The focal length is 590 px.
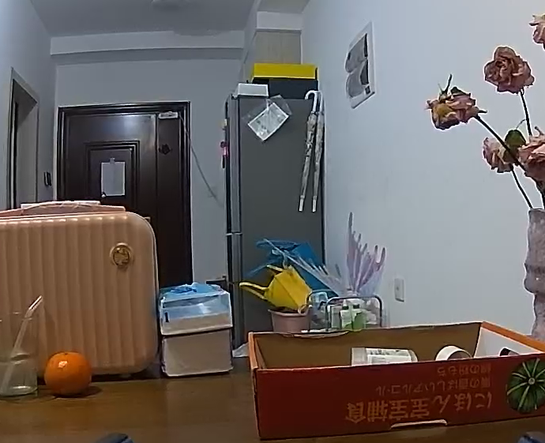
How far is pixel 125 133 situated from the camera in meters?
5.039

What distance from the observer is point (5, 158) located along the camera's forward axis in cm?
350.7

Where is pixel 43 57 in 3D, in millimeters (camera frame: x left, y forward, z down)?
(1881, 4458, -1372)

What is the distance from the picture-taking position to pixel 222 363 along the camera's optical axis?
83.0cm

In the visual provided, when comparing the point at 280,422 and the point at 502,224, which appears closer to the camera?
the point at 280,422

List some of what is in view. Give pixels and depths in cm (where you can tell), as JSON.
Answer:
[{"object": "pink case", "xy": [54, 296], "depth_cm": 77.9}, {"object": "red cardboard box", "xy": [406, 403], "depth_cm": 54.5}, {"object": "tape roll", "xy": [453, 353]}, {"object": "straw", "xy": [24, 326], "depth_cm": 74.4}]

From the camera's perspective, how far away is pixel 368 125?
2674 millimetres

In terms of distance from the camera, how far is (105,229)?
801 millimetres

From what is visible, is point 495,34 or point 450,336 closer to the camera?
point 450,336

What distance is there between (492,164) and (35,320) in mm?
789

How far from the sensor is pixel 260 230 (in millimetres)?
3453

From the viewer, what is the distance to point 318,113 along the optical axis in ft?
11.578

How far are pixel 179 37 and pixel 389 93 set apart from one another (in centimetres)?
298.3

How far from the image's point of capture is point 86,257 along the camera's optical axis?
79.4 centimetres

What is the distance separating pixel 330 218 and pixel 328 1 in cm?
128.8

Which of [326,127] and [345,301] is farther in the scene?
[326,127]

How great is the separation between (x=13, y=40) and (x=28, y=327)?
3400 millimetres

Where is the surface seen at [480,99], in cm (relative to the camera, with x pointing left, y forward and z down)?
(-60.0, 163.4, -37.1)
